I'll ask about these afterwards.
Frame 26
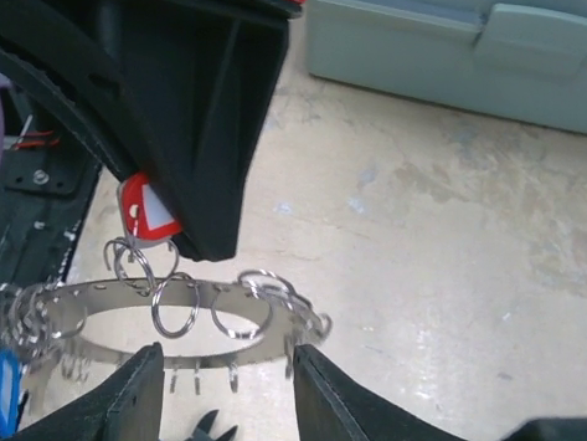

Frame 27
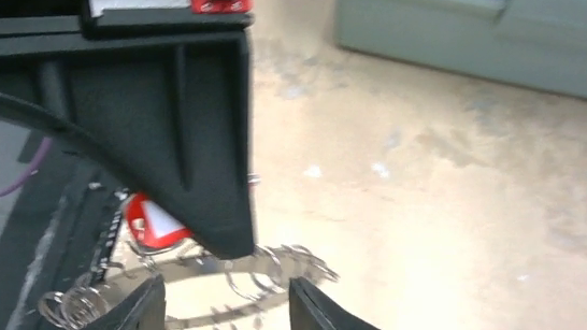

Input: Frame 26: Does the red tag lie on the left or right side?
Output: left
